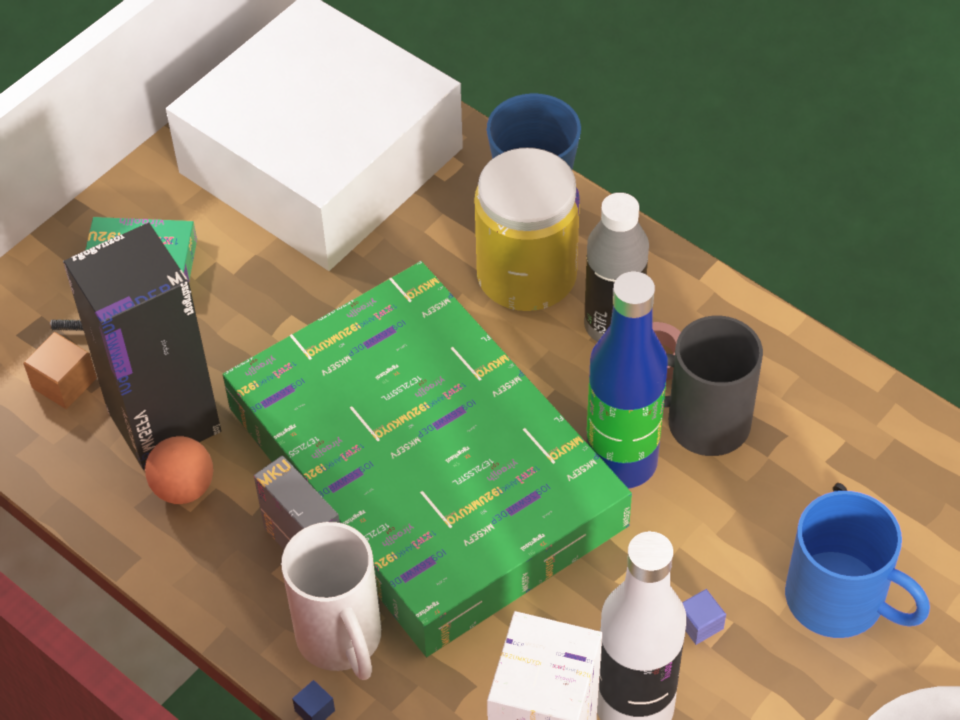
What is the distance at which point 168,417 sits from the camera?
1640 millimetres

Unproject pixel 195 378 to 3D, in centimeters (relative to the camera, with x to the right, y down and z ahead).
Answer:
(-22.8, 1.5, 162.2)

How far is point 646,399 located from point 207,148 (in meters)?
0.489

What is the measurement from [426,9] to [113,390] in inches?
70.09

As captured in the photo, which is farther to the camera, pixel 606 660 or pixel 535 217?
pixel 535 217

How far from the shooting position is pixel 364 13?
3.279 metres

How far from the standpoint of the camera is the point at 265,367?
167.0cm

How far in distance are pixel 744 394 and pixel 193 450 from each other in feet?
1.456

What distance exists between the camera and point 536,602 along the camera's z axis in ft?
5.238

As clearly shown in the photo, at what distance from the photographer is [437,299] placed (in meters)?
1.708

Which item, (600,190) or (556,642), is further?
(600,190)

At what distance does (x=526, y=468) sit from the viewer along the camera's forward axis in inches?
63.29

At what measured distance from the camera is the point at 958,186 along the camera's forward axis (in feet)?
9.987

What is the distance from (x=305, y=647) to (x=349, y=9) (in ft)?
6.255

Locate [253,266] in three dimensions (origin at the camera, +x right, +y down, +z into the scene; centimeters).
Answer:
(-20.2, -8.3, 179.9)

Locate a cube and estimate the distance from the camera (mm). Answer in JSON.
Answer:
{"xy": [313, 703], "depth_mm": 1524}

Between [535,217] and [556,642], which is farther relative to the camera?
[535,217]

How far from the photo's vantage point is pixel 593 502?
62.53 inches
